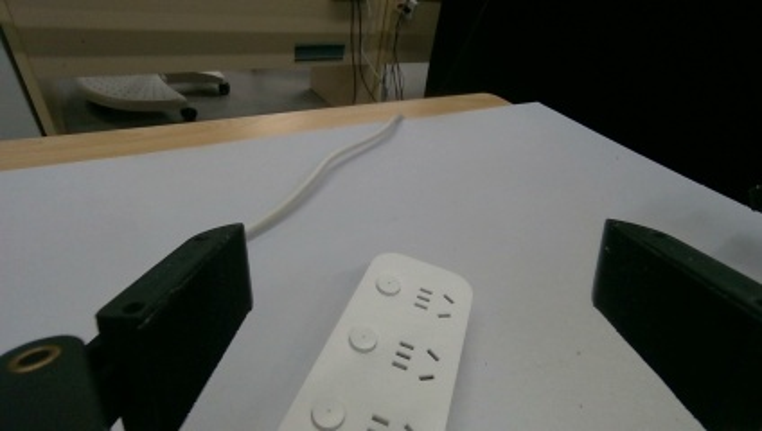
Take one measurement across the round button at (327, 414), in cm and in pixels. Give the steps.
True size ≈ 1.4 cm
Edges: (311, 414), (344, 414)
Apparent size = 344 − 311 = 33 px
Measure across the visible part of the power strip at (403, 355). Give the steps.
True size ≈ 6.8 cm
Edges: (327, 339), (457, 367)
Apparent size = √((457 − 327)² + (367 − 339)²) = 133 px
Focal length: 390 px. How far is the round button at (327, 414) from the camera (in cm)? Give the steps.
Depth = focal length × true size / apparent size = 390 × 1.4 / 33 = 16.5 cm
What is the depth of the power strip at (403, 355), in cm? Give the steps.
Depth = focal length × true size / apparent size = 390 × 6.8 / 133 = 19.9 cm
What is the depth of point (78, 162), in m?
0.330
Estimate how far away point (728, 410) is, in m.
0.064
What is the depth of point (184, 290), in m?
0.070
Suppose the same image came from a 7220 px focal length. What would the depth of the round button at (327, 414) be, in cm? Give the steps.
Depth = focal length × true size / apparent size = 7220 × 1.4 / 33 = 306.3 cm
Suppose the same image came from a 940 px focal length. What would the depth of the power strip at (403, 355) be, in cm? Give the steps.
Depth = focal length × true size / apparent size = 940 × 6.8 / 133 = 48.1 cm
